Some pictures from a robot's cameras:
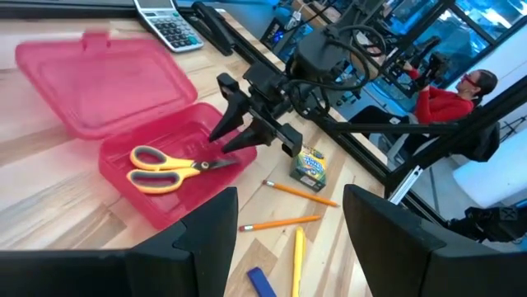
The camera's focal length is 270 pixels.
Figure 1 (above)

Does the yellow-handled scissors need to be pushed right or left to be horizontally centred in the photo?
Right
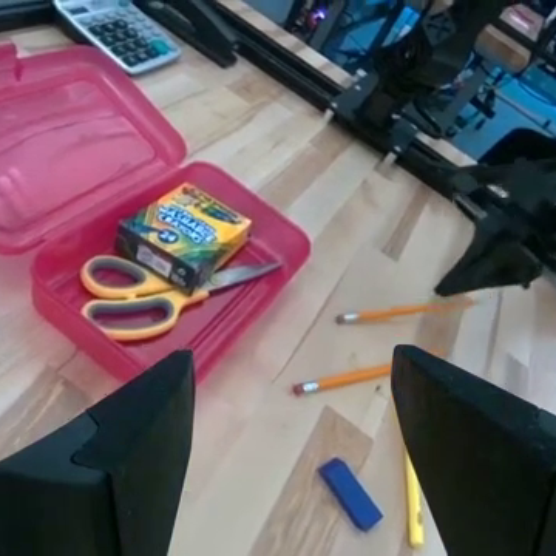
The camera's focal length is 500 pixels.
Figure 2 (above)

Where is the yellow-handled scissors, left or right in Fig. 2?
Left
